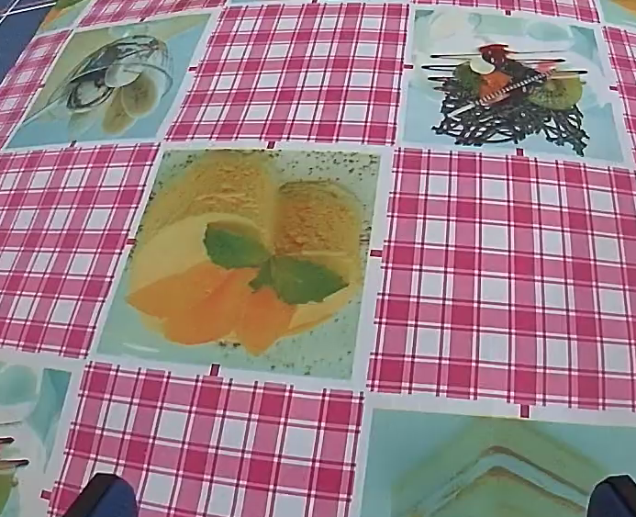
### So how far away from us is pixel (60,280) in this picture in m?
About 0.260 meters

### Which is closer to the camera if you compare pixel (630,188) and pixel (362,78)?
Pixel (630,188)

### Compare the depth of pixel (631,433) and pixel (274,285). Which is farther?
Pixel (274,285)

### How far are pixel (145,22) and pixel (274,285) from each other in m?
About 0.242 meters

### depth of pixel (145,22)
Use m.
About 0.363 meters

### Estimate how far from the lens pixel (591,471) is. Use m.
About 0.181 meters

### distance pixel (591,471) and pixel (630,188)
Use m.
About 0.140 meters

